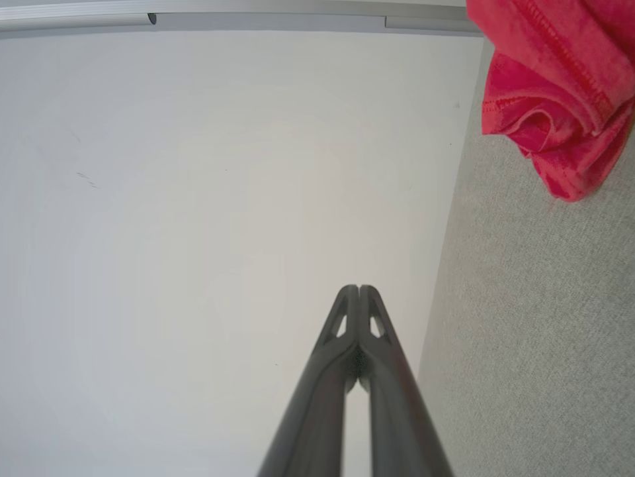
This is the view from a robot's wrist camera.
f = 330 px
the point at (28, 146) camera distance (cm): 61
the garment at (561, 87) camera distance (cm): 13
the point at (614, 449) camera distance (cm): 14
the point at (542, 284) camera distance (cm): 19
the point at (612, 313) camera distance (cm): 14
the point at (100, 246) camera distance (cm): 70
